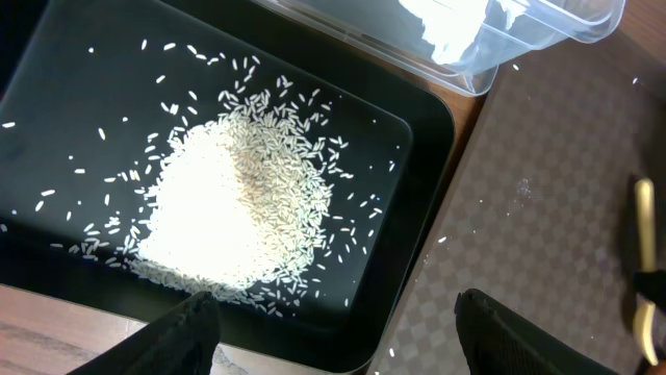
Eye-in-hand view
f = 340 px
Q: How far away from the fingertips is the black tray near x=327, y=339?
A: Approximately 16.1 cm.
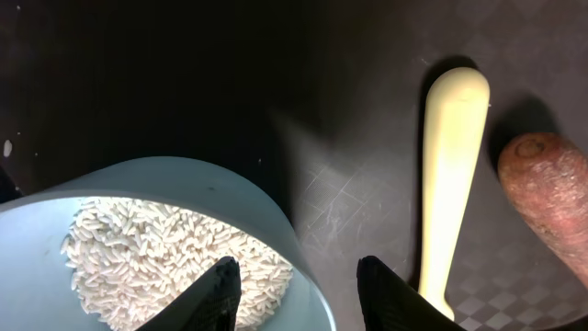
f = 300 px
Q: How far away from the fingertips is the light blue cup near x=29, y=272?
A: Approximately 9.3 cm.
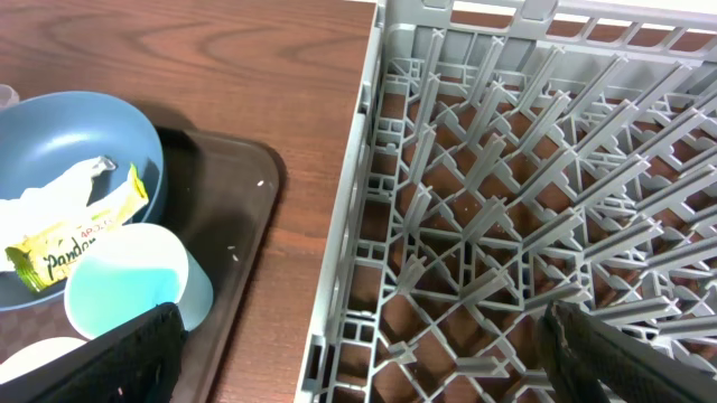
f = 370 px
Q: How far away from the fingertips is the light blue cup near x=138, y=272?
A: Approximately 23.8 cm.
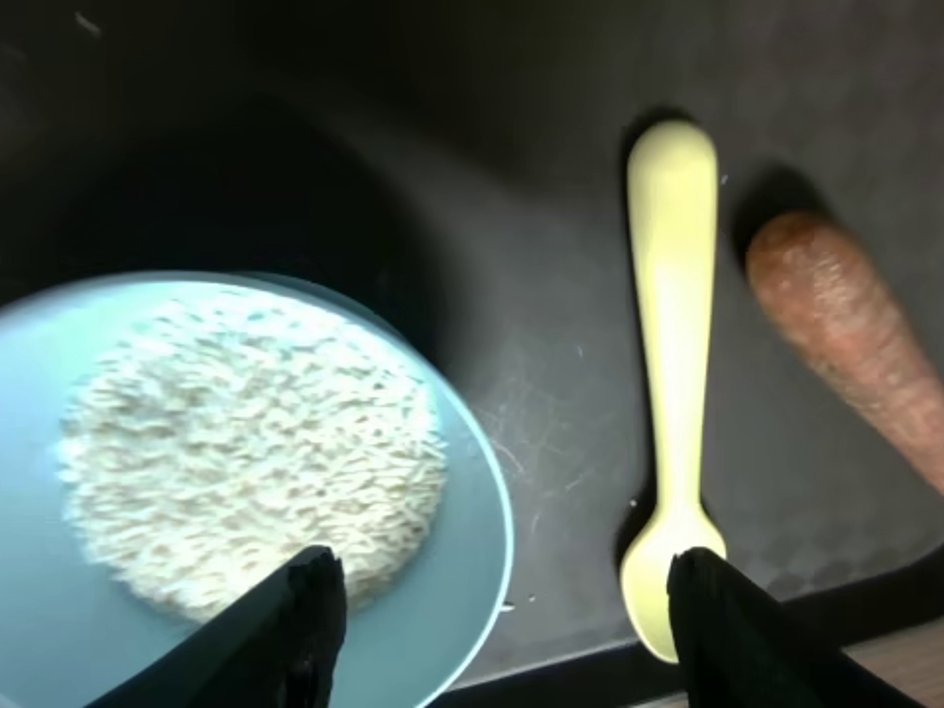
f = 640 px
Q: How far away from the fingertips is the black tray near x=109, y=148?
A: Approximately 12.4 cm.
